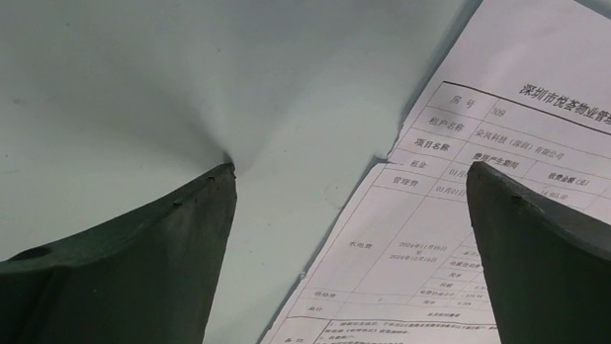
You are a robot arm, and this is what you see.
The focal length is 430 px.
In the gripper's forward direction, the gap from the tips to the sheet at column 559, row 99 measures 2.6 cm.
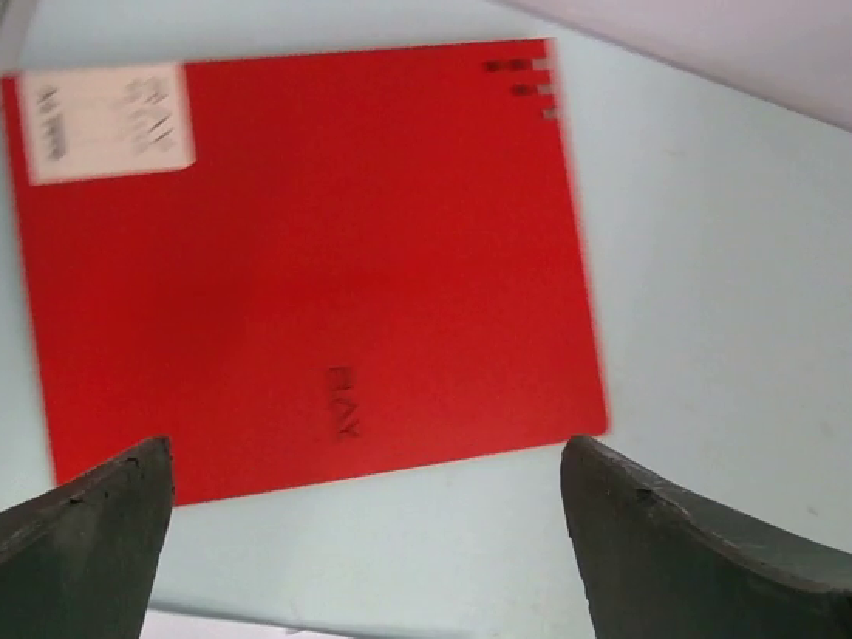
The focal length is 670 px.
In the gripper's forward direction, the gap from the tips to the red cover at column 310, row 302 measures 18.8 cm.
